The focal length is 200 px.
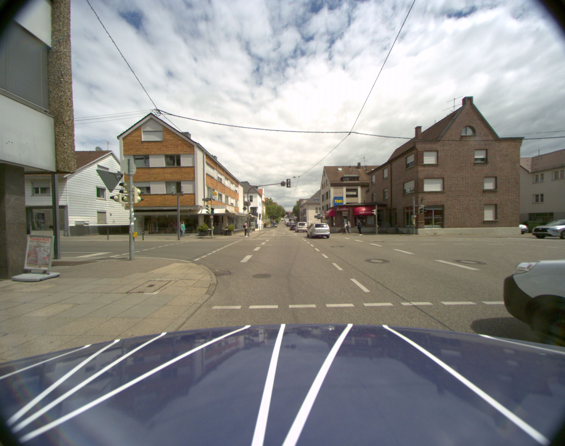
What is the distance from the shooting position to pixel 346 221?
2954 cm

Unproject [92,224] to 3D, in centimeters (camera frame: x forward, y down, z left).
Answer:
(2197, -8, 2116)

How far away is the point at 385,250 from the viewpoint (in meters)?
10.9

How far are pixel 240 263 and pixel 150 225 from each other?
20128mm

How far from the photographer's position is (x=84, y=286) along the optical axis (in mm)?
5039

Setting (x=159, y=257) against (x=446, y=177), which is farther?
(x=446, y=177)

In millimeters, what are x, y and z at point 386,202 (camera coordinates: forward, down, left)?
(28230, -3230, -14591)

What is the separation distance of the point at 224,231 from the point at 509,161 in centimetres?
3203

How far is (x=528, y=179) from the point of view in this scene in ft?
88.3

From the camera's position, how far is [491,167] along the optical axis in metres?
21.0

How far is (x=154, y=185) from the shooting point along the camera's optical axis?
20.6m

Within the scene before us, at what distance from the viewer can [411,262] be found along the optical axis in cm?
790

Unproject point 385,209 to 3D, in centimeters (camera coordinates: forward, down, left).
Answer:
(2815, -223, -1439)

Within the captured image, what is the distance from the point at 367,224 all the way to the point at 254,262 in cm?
2396

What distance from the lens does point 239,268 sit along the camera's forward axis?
291 inches

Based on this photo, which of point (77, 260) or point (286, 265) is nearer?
point (286, 265)

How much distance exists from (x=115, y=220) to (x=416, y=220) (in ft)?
117

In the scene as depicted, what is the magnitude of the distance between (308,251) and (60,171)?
32.5 feet

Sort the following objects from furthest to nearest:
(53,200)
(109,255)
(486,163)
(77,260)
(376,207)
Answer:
(376,207) > (486,163) > (109,255) > (77,260) > (53,200)

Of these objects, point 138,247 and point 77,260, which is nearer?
point 77,260

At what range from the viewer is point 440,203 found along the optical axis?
69.5ft

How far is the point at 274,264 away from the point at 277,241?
975 centimetres

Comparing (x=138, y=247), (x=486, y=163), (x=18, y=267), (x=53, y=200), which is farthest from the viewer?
(x=486, y=163)
